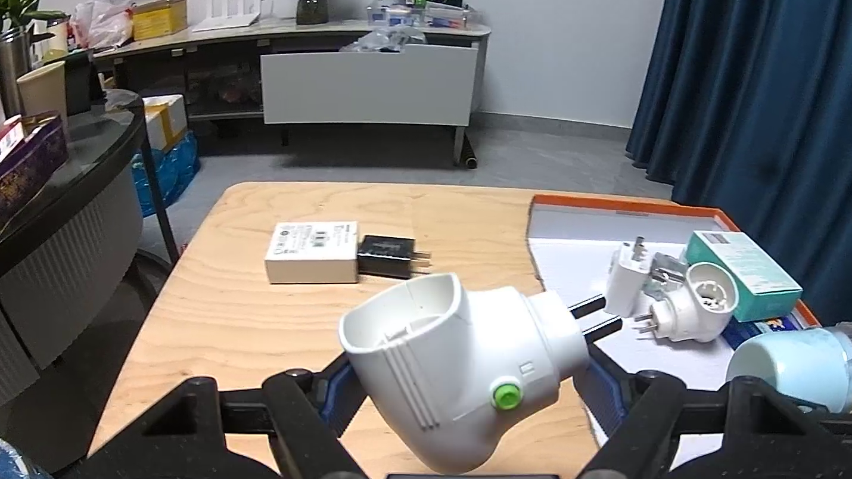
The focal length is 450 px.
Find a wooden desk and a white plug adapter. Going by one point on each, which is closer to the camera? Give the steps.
Wooden desk: pixel (239, 308), depth ≈ 31.2 cm
White plug adapter: pixel (459, 367), depth ≈ 11.0 cm
Comparison: 11.0 < 31.2
Closer to the camera: white plug adapter
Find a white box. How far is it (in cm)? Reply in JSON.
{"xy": [313, 251], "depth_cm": 34.1}
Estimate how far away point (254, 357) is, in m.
0.277
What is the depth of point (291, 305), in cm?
32.3
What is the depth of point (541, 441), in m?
0.257
